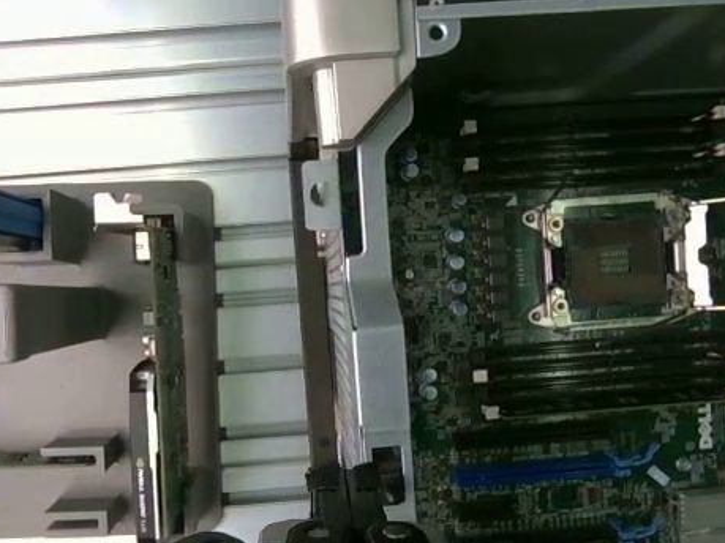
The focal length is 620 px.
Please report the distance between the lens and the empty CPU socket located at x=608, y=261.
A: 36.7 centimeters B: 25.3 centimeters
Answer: A
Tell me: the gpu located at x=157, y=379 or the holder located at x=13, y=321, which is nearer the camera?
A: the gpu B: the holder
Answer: B
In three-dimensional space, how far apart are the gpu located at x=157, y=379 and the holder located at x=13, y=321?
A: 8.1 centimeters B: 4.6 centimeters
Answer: A
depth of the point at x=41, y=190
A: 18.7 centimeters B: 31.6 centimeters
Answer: B
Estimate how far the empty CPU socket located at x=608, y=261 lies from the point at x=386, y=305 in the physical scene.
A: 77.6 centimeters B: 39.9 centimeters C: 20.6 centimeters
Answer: C
